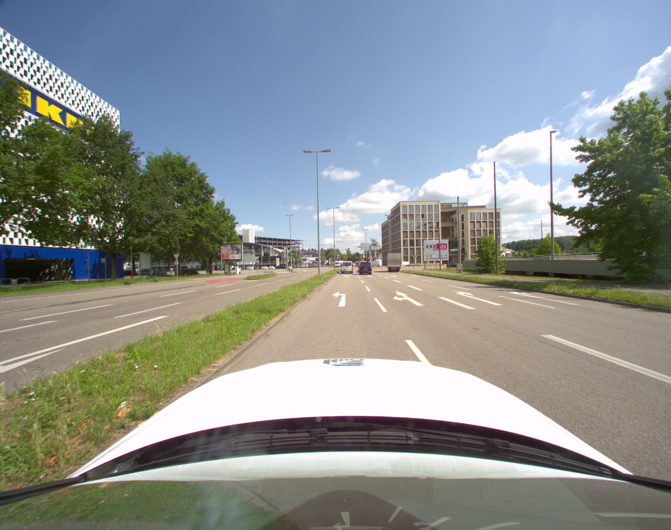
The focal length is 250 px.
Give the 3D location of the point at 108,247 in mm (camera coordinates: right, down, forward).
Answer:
(-24797, -1662, 26810)

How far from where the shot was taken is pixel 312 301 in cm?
1064

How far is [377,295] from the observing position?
39.1 ft

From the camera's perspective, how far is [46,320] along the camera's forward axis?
27.1 feet

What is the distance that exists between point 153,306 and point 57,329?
352cm

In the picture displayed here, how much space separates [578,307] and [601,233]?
408 inches

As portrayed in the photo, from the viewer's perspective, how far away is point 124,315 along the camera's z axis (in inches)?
334

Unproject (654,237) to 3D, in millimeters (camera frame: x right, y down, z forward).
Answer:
(16100, -1298, 12875)

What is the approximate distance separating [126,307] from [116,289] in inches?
512

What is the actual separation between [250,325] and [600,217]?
18165 mm

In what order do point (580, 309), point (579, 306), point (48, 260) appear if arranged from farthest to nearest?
point (48, 260) → point (579, 306) → point (580, 309)

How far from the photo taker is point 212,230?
42266 mm

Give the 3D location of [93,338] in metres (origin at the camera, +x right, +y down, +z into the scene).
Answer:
(-5.40, 1.61, 5.49)

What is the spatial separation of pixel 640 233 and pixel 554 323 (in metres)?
14.3

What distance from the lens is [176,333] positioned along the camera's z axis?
4.85m

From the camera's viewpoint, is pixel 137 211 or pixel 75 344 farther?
pixel 137 211

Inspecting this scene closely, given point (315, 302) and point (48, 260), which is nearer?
point (315, 302)

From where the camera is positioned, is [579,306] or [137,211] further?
[137,211]

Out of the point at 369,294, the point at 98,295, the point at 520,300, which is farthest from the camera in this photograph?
the point at 98,295

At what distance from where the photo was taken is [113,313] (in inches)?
358

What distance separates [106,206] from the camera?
2389cm

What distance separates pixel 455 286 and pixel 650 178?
10258 millimetres

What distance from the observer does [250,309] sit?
24.5ft
